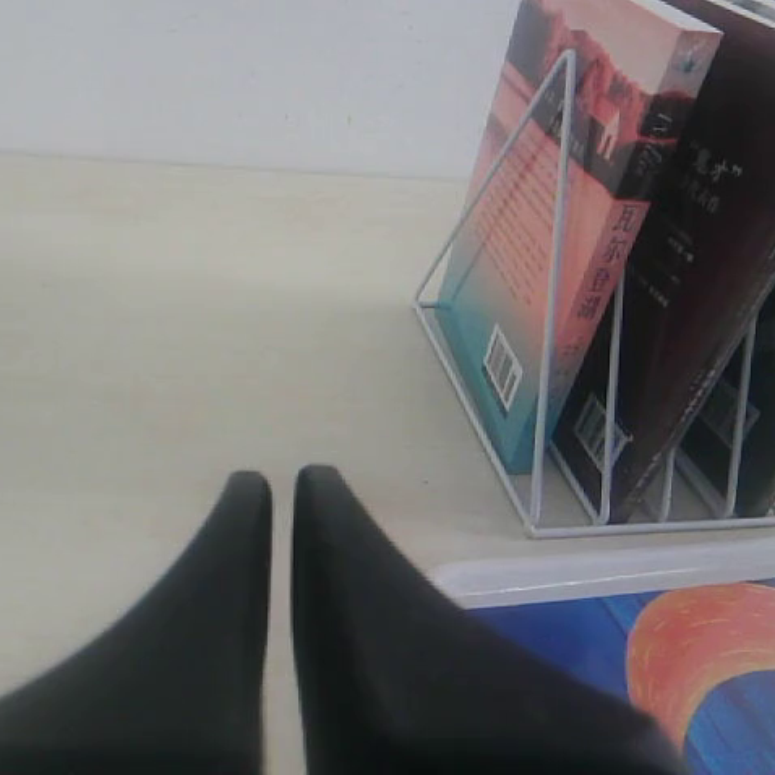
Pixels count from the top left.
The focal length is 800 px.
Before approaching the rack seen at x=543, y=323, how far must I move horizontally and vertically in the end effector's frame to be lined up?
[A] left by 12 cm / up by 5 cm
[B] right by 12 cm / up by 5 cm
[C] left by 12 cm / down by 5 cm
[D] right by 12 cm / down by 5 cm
[D]
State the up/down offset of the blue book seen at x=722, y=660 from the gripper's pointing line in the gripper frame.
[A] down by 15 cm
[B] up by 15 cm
[A]
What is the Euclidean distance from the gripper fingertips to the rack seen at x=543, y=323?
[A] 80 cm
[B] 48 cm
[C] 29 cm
[C]
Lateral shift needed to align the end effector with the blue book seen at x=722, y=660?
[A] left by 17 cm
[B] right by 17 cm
[B]
